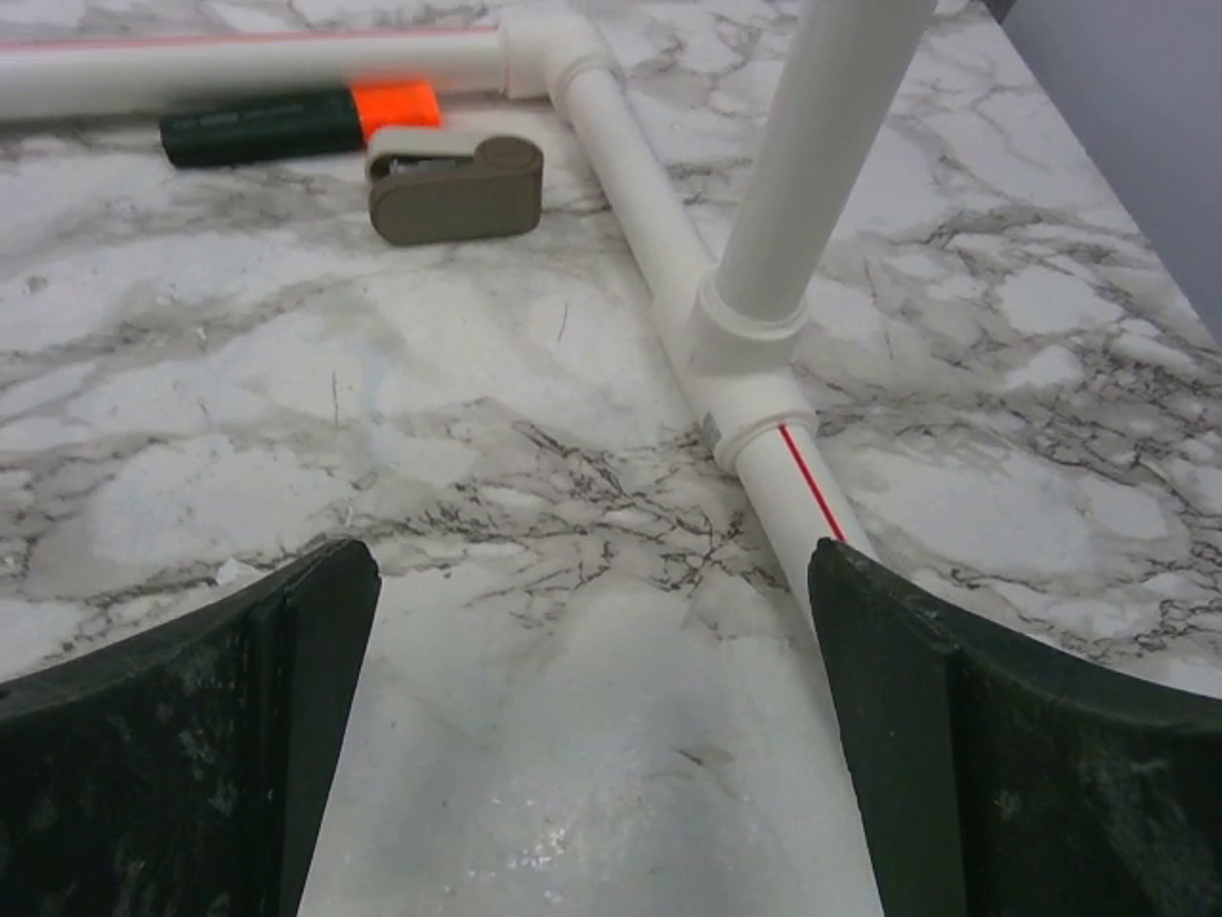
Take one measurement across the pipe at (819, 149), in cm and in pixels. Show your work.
Actual size ~ 2.3 cm
Endpoints: (767, 127), (860, 167)
Size in pixels = sqrt((860 - 767)**2 + (167 - 127)**2) = 101 px
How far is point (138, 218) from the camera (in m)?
0.269
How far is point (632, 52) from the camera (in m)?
0.380
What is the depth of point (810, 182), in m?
0.174
